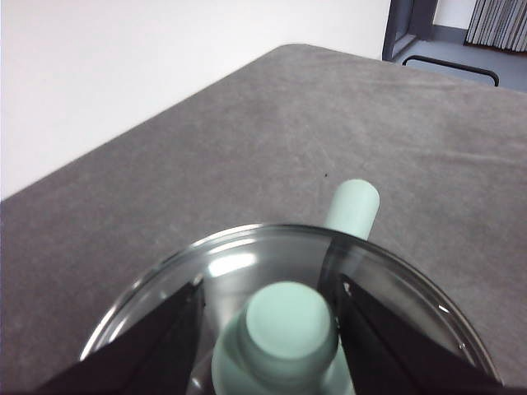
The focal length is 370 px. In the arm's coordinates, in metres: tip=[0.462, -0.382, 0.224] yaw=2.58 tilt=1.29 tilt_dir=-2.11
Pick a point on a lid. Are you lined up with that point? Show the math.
Lid: pixel (240, 259)
Where the gripper would land if lowered straight down: (272, 287)
Gap right in the image ≈ -0.021 m
Gap up in the image ≈ 0.059 m
Image right, in the arm's axes = (cos(yaw), sin(yaw)) = (cos(2.58), sin(2.58)) = (-0.846, 0.533)
Image up, in the arm's axes = (-sin(yaw), cos(yaw)) = (-0.533, -0.846)
Move = gap right × image right + gap up × image up = -0.021 × (-0.846, 0.533) + 0.059 × (-0.533, -0.846) = (-0.014, -0.061) m
New position = tip + move = (0.462, -0.382) + (-0.014, -0.061) = (0.448, -0.443) m
Distance to move = √((-0.014)² + (-0.061)²) = 0.063 m
Lined up (within 0.02 m)? 0.063 ≥ 0.02, so no
